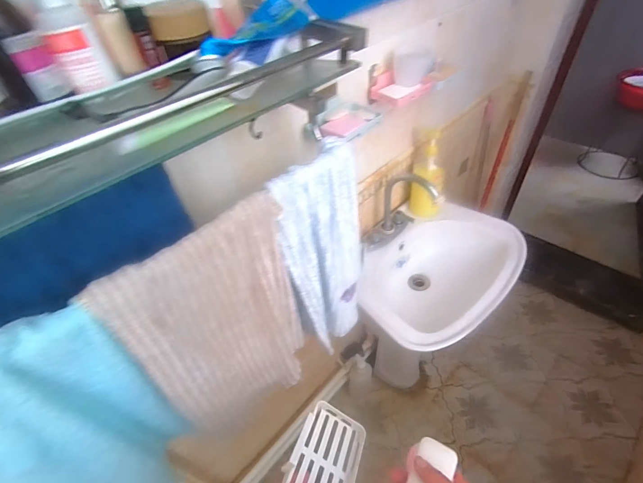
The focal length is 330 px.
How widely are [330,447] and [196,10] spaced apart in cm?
53.2

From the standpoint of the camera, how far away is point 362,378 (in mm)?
1216

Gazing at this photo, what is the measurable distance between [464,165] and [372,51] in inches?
30.28

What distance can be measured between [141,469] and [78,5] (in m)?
0.569

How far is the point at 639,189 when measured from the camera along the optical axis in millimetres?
1767

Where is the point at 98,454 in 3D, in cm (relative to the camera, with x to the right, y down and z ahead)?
(-27.2, 26.1, 40.0)

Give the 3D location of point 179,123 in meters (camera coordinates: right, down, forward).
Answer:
(-0.126, -0.105, 0.291)

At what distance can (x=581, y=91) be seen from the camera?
77.25 inches

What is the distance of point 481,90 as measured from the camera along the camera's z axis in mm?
1051

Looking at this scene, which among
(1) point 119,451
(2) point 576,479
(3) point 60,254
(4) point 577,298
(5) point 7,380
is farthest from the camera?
(4) point 577,298

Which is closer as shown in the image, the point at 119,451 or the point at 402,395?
the point at 119,451

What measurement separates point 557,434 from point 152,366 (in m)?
1.422

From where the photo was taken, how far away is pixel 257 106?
32.6 centimetres

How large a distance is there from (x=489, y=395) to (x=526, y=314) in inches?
15.97

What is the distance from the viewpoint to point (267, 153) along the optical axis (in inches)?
22.49

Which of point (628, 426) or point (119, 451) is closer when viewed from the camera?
point (119, 451)

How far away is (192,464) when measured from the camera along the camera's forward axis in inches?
31.94

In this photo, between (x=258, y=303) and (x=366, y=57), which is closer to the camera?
(x=258, y=303)

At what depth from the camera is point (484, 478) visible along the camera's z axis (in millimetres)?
1138

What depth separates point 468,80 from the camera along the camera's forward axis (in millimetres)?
949

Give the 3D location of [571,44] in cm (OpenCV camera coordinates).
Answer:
(85.6, -67.4, 112.1)

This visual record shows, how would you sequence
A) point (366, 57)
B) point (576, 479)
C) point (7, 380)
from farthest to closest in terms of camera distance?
point (576, 479), point (366, 57), point (7, 380)

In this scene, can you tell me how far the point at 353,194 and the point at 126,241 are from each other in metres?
0.314
